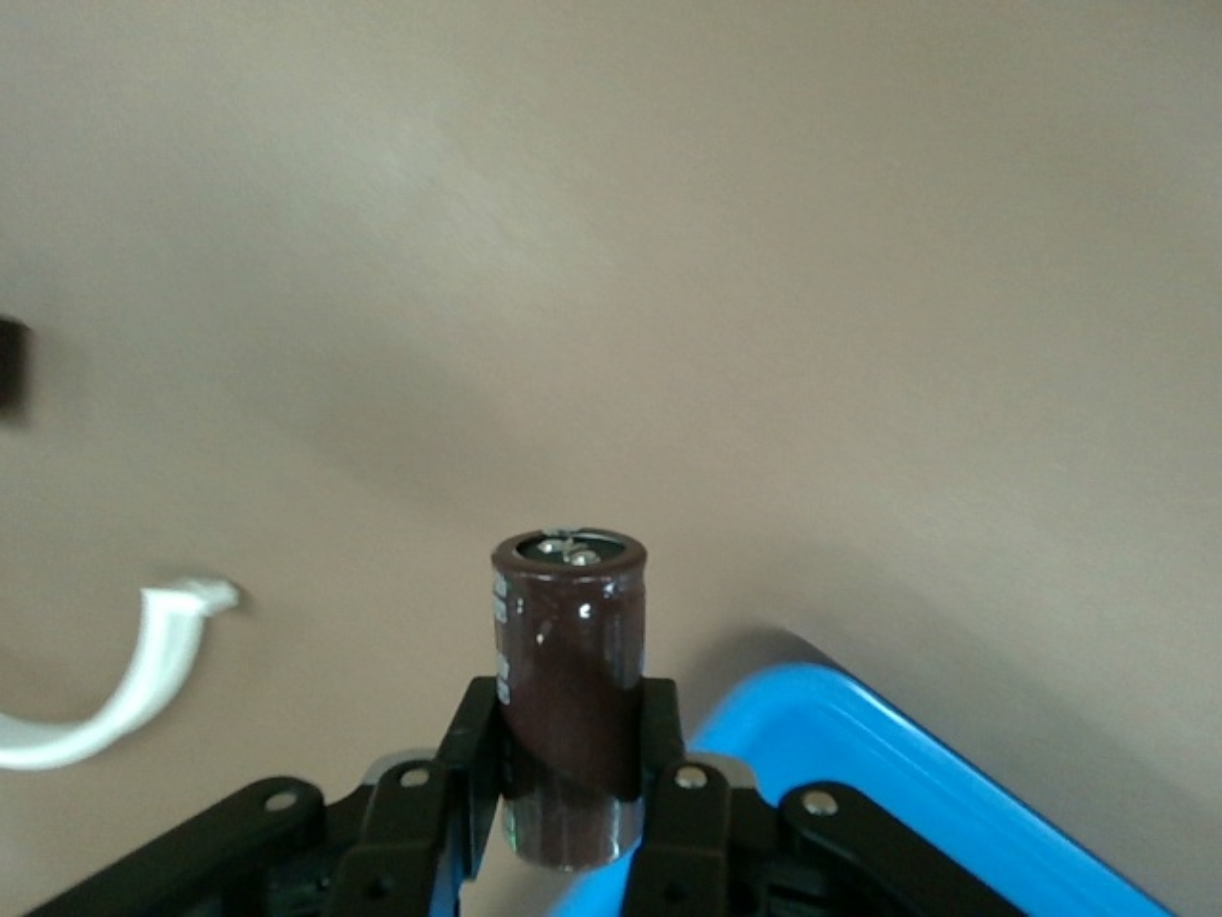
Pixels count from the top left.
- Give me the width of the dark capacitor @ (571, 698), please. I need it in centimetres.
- 2.7 cm.
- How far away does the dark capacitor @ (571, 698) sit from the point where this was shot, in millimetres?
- 133 mm.
